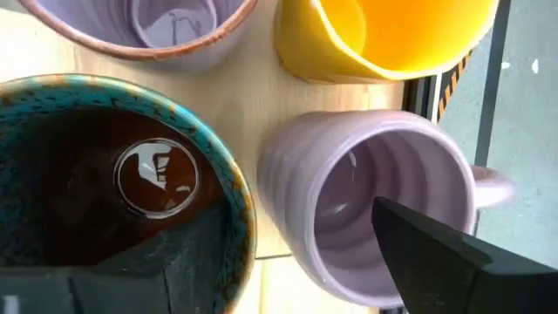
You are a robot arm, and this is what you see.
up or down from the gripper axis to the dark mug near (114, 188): down
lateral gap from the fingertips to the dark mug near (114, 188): 11.6 cm to the left
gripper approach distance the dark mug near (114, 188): 6.7 cm
